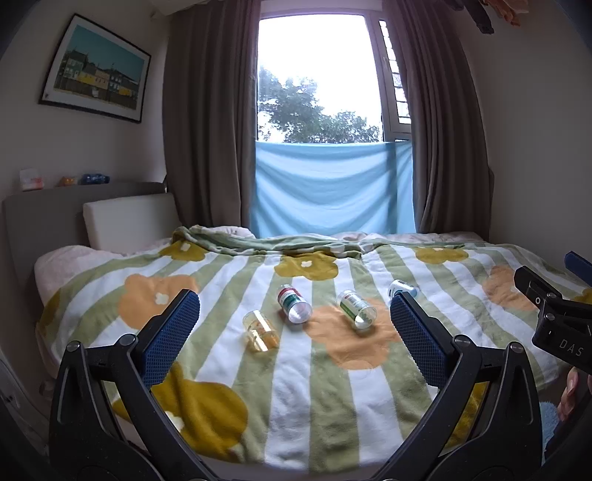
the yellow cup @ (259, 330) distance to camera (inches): 18.1
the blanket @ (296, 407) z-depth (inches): 11.7
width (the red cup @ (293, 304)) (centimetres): 6.1
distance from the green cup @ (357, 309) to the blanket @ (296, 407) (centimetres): 27.4
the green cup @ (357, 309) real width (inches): 2.2
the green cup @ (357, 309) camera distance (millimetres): 502
